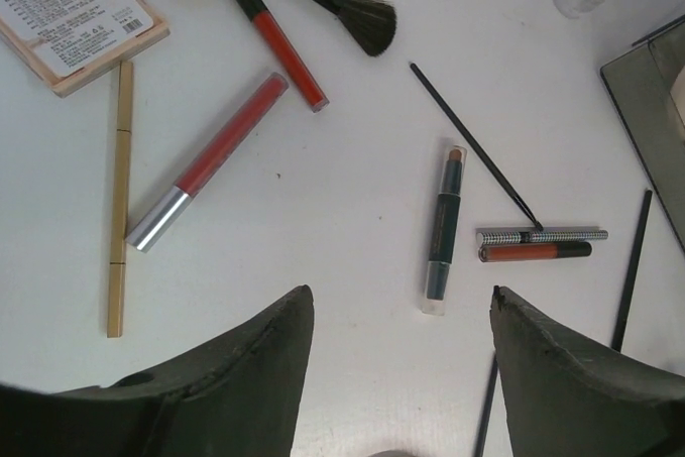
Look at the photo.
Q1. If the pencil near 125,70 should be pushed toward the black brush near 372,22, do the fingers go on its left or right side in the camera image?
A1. left

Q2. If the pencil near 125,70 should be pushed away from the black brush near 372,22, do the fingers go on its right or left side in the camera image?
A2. right

